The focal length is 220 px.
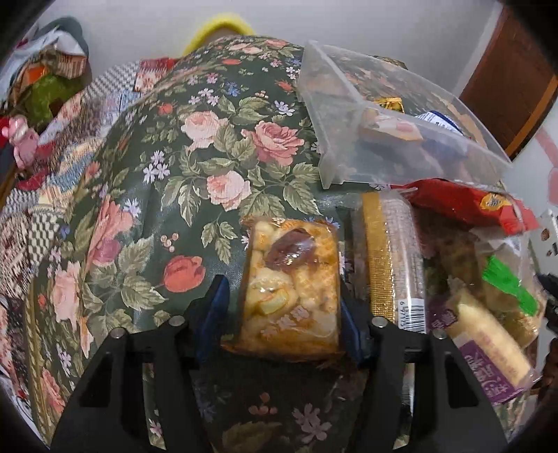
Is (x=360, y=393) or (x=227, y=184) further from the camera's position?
(x=227, y=184)

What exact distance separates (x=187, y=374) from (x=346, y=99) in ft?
0.503

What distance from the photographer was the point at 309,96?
0.608 feet

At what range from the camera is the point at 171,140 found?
0.156 metres

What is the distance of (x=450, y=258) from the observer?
0.108 metres

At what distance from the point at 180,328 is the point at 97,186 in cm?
20.3

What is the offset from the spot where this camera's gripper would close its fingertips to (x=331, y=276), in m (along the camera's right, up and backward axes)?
(0.025, 0.010, 0.030)

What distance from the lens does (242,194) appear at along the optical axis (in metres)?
0.158

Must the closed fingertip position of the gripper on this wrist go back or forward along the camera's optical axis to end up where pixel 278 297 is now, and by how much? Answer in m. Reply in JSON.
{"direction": "back", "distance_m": 0.036}

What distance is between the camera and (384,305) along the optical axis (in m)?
0.090

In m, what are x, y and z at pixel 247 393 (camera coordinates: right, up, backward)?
(-0.017, -0.089, -0.086)

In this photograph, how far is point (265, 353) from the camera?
3.44 inches

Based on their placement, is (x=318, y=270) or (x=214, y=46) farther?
(x=214, y=46)

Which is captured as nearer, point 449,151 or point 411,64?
point 449,151

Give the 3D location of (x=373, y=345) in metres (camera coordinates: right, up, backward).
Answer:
(0.035, -0.045, -0.066)

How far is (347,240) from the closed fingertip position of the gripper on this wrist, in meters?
0.053

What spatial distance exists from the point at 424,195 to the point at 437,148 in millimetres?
38

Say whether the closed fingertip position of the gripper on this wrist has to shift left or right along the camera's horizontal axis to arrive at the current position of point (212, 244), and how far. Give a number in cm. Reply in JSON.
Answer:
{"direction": "left", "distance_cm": 4.3}

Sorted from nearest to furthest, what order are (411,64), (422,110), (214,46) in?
(422,110), (214,46), (411,64)

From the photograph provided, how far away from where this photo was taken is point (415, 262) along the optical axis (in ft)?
0.323

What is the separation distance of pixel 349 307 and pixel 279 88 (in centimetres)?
25.2

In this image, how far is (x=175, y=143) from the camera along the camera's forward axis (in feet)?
0.514

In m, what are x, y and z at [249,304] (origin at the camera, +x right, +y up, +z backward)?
(-0.014, -0.036, -0.094)

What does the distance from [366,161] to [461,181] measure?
130 mm

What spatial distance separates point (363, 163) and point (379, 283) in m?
0.085

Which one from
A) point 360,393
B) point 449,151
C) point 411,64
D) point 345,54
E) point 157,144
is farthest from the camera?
point 411,64

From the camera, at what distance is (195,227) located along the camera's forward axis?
0.138m
